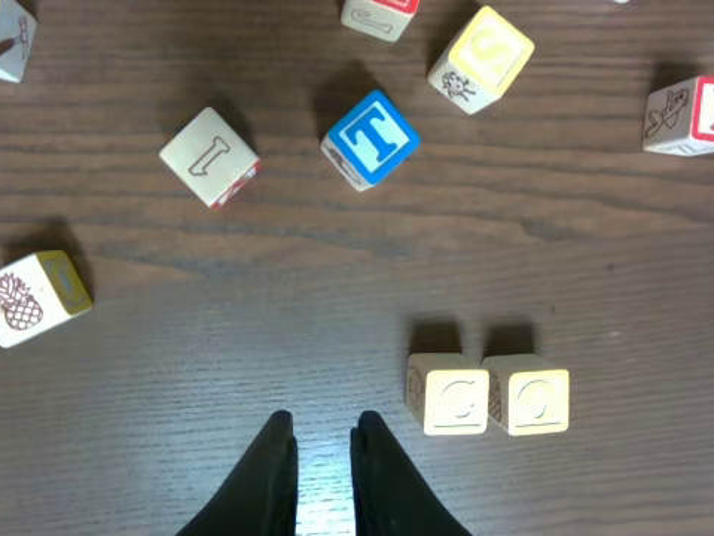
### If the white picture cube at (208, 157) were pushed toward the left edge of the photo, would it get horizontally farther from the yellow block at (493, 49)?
yes

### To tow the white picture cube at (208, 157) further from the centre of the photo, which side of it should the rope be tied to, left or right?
left

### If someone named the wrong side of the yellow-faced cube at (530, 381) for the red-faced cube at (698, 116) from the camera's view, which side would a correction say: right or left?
right

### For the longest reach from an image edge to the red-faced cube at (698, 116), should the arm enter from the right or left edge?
left

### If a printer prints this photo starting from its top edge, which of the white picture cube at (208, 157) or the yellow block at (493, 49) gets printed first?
the yellow block

